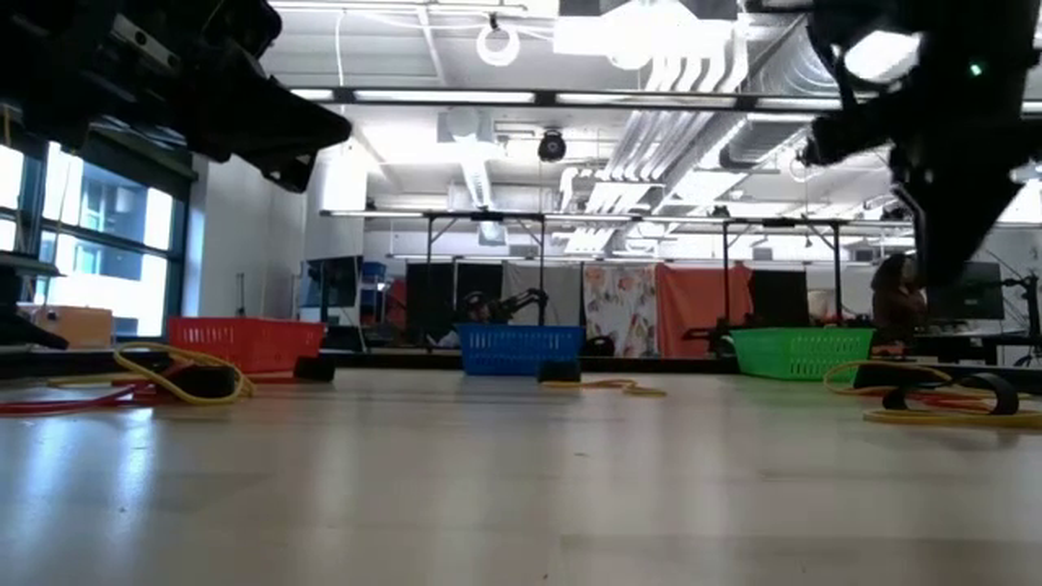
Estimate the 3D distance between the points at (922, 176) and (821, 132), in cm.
8.9
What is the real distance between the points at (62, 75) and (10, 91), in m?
0.167
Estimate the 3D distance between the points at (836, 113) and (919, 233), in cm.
11.2
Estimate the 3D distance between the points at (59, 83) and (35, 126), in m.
0.037
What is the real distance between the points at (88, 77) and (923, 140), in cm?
41.2
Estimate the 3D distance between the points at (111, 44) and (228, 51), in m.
0.057
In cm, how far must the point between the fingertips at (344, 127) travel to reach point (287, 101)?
3.5
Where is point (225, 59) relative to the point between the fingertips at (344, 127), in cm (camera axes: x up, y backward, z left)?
3.3, 1.7, 6.2
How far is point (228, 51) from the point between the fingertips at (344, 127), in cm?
7.3
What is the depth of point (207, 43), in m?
0.329
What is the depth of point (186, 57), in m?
0.300
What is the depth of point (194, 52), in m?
0.300
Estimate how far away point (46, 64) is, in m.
0.325
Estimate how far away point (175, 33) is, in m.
0.310
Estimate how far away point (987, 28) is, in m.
0.309
